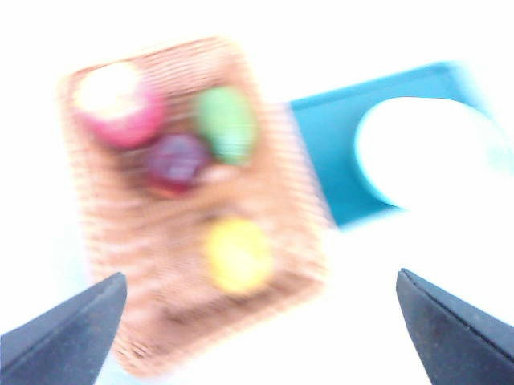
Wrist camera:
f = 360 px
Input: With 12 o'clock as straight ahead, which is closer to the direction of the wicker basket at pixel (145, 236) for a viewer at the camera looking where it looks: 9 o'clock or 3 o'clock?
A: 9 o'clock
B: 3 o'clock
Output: A
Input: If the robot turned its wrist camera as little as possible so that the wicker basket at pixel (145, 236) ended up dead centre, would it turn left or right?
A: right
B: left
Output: B
